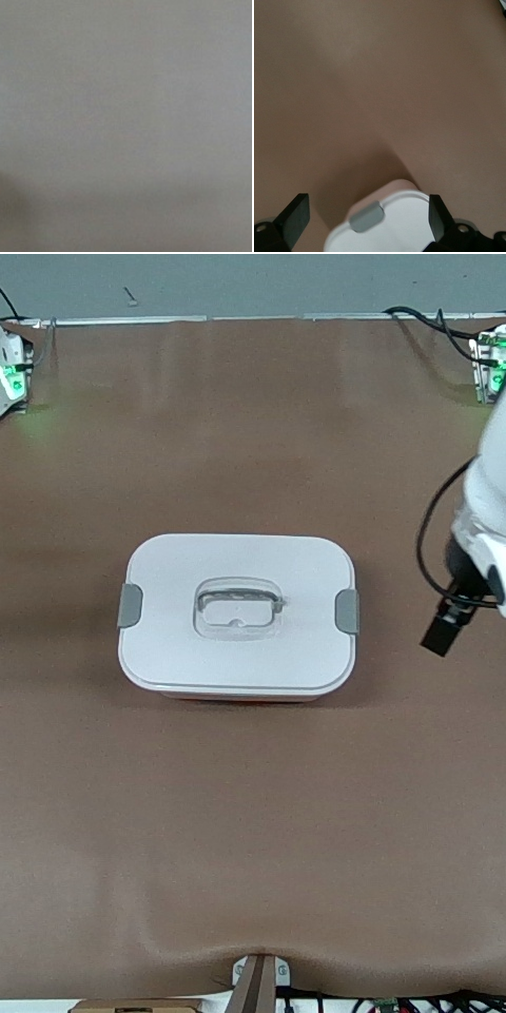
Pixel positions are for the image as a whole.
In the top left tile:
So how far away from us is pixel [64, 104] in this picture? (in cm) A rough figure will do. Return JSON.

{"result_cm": 62}

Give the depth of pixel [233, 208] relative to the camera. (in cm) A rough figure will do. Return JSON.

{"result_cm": 57}

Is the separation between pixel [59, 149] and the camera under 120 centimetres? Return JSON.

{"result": true}

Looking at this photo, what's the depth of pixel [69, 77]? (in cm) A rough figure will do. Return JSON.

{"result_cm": 62}

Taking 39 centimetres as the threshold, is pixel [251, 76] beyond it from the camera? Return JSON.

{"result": true}

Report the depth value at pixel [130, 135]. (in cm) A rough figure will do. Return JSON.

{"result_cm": 60}

